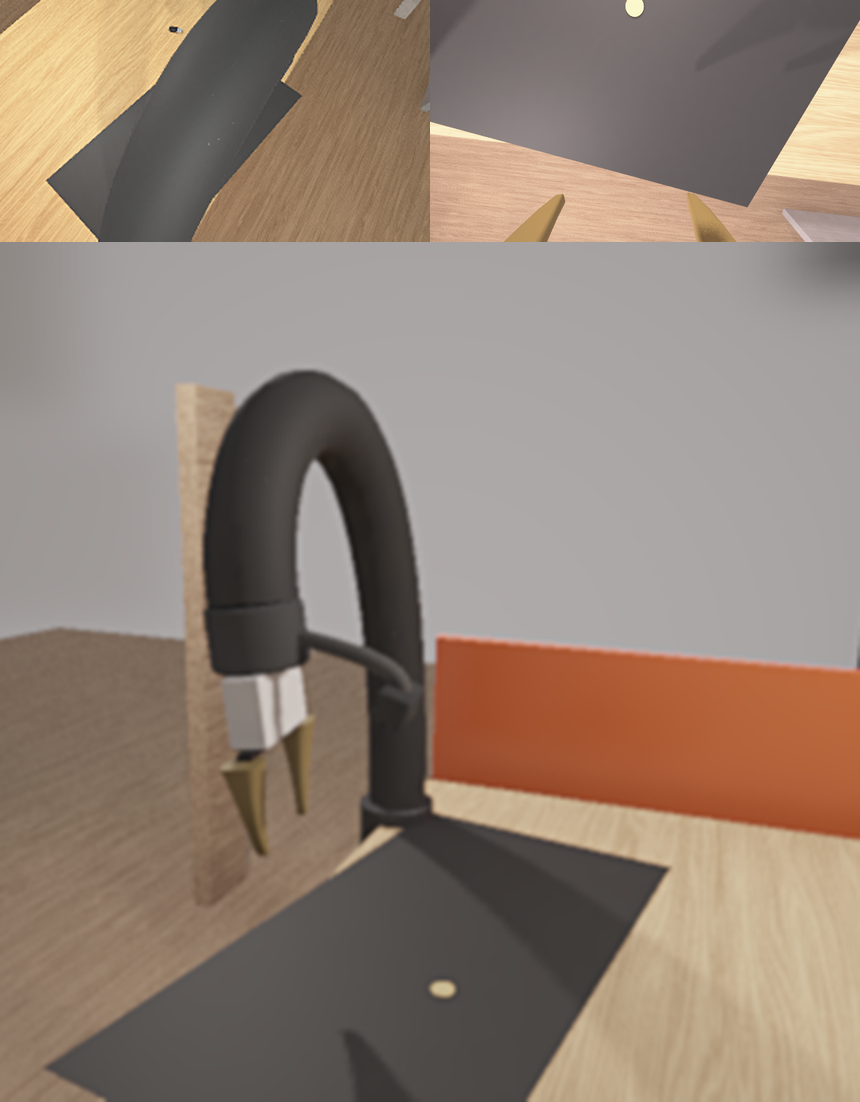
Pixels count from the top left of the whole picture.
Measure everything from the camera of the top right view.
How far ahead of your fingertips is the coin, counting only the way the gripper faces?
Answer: 12.9cm
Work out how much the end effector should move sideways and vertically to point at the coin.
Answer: 0.2cm to the right, 11.6cm up
